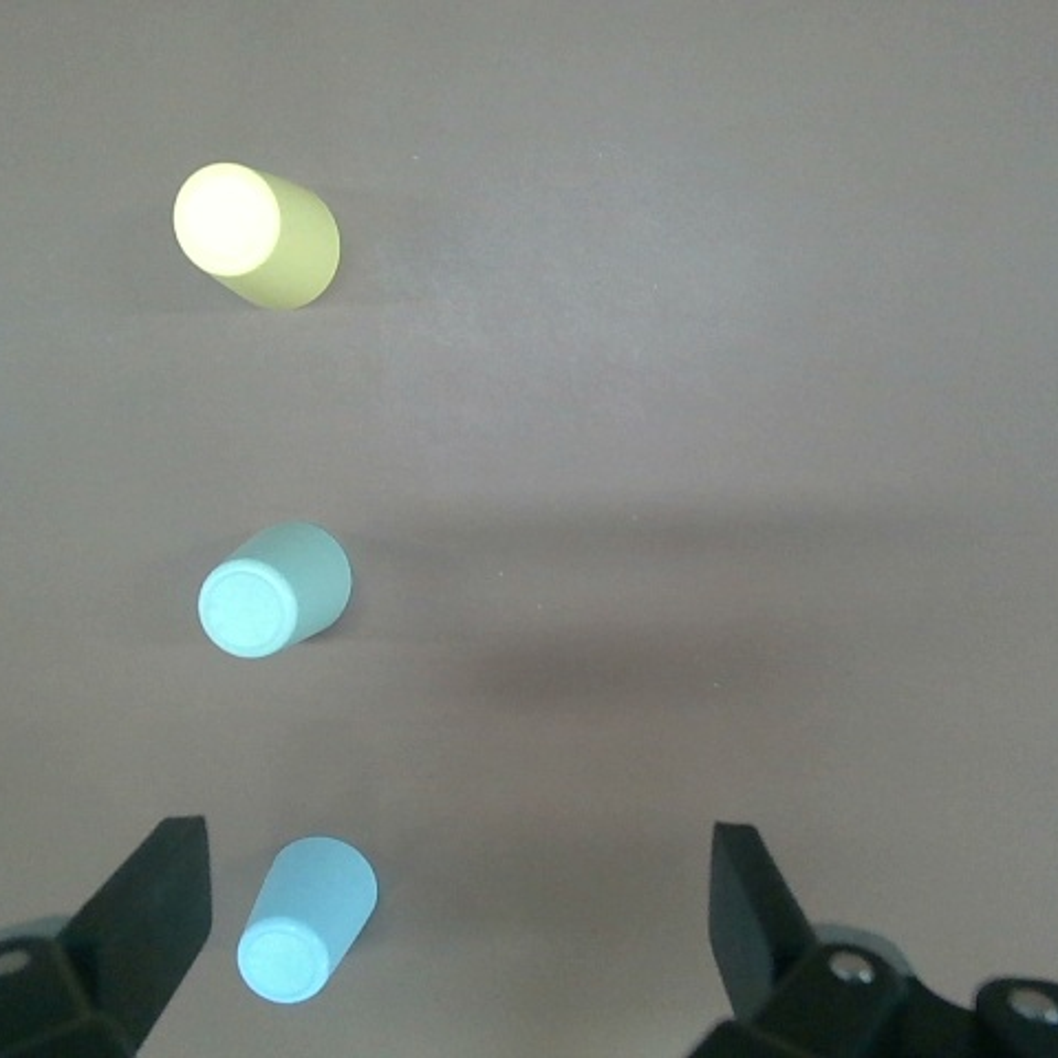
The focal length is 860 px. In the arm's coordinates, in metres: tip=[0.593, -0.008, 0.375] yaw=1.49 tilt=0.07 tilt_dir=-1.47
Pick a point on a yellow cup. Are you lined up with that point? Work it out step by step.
Yellow cup: pixel (247, 225)
Where the gripper would land: (543, 549)
Gap right in the picture ≈ -0.145 m
Gap up in the picture ≈ 0.182 m
Picture right, in the arm's axes = (cos(yaw), sin(yaw)) = (cos(1.49), sin(1.49)) = (0.081, 0.997)
Picture up, in the arm's axes = (-sin(yaw), cos(yaw)) = (-0.997, 0.081)
Move = gap right * picture right + gap up * picture up = -0.145 * (0.081, 0.997) + 0.182 * (-0.997, 0.081) = (-0.193, -0.130) m
New position = tip + move = (0.593, -0.008) + (-0.193, -0.130) = (0.400, -0.138) m
Distance to move = sqrt((-0.193)^2 + (-0.130)^2) = 0.233 m
Lined up (within 0.02 m)? 0.233 >= 0.02, so no
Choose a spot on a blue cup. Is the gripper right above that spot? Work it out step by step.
Blue cup: pixel (316, 902)
Where the gripper would land: (543, 549)
Gap right in the picture ≈ -0.141 m
Gap up in the picture ≈ -0.211 m
Picture right, in the arm's axes = (cos(yaw), sin(yaw)) = (cos(1.49), sin(1.49)) = (0.081, 0.997)
Picture up, in the arm's axes = (-sin(yaw), cos(yaw)) = (-0.997, 0.081)
Move = gap right * picture right + gap up * picture up = -0.141 * (0.081, 0.997) + (-0.211) * (-0.997, 0.081) = (0.199, -0.158) m
New position = tip + move = (0.593, -0.008) + (0.199, -0.158) = (0.792, -0.166) m
Distance to move = sqrt(0.199^2 + (-0.158)^2) = 0.254 m
Lined up (within 0.02 m)? 0.254 >= 0.02, so no
